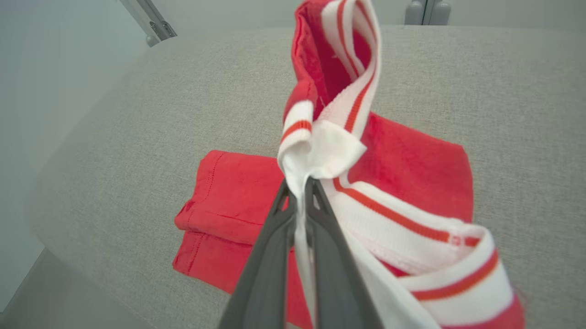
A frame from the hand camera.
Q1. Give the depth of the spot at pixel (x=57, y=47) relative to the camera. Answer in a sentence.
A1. The depth is 64 cm.

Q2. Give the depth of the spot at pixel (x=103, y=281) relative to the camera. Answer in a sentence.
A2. The depth is 27 cm.

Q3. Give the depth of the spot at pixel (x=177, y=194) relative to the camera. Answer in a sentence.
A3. The depth is 27 cm.

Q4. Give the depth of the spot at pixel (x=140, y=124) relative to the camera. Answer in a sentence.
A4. The depth is 36 cm.

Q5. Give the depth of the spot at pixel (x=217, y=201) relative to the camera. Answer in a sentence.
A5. The depth is 23 cm.

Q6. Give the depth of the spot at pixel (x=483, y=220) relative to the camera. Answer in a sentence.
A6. The depth is 18 cm.

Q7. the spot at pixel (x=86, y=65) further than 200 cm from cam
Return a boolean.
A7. false

